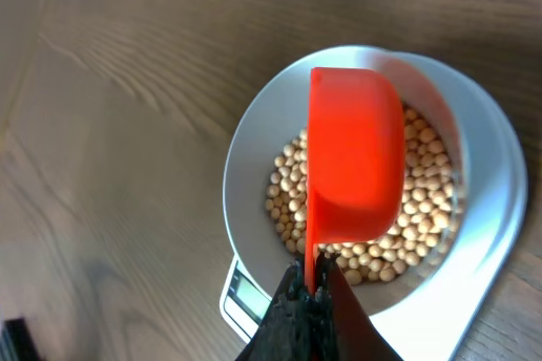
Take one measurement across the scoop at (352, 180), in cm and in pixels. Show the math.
Real size: about 2.8 cm
Edge pixels: (307, 180), (402, 182)
Size in the image = sqrt((402 - 307)^2 + (182 - 180)^2) = 95 px
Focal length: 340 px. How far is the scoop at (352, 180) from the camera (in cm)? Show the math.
Depth = focal length * real size / size in the image = 340 * 2.8 / 95 = 10.0 cm
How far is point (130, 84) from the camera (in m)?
0.425
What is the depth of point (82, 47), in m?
0.526
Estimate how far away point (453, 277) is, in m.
0.158
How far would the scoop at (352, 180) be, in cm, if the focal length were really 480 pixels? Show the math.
Depth = focal length * real size / size in the image = 480 * 2.8 / 95 = 14.1 cm
